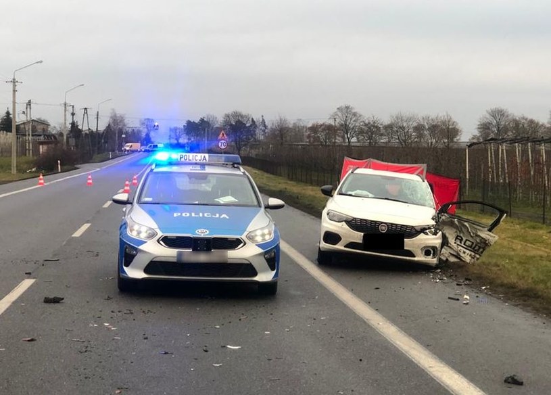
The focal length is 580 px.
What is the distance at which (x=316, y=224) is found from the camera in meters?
14.7

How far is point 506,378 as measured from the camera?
4359mm

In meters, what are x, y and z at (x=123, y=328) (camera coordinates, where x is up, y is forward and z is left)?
(-1.20, 5.33, 1.40)

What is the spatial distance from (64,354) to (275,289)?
8.94 feet

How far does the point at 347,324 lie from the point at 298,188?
25936mm

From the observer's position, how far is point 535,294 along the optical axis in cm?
736

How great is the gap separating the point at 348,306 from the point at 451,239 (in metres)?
3.46

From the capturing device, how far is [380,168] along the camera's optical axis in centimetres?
2027

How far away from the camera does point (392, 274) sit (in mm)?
8531

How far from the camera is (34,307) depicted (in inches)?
236

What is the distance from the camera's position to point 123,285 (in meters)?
6.55

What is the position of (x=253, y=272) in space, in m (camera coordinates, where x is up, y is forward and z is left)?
(-0.83, 6.35, 0.24)

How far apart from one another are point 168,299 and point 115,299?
0.57m

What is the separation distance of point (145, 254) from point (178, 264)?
1.22 ft

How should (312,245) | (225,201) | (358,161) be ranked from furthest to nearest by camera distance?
1. (358,161)
2. (312,245)
3. (225,201)

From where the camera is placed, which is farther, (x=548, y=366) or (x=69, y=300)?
(x=69, y=300)

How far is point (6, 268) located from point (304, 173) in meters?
32.8

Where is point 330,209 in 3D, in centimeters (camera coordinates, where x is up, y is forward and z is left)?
(-18, 898, -86)

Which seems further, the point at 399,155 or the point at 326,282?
the point at 399,155

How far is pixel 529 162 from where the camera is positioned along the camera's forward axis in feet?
103

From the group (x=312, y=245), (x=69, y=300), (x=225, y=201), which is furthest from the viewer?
(x=312, y=245)

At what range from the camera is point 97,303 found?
244 inches

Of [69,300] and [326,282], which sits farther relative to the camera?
[326,282]
